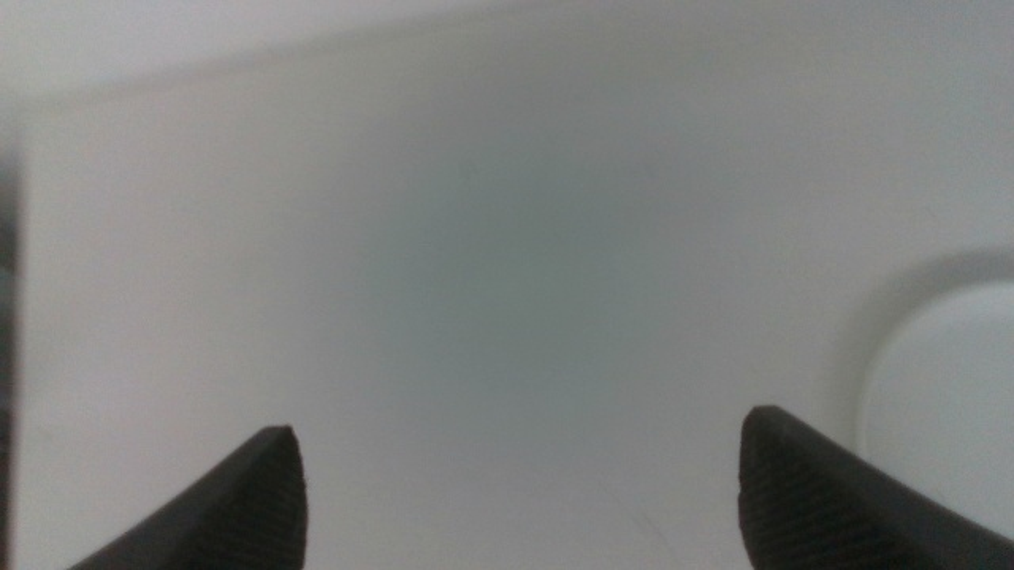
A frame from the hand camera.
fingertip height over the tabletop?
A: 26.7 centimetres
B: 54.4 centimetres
A
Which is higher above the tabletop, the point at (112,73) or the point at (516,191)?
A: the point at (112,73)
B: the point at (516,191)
A
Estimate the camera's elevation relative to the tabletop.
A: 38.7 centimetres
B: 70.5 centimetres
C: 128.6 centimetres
A
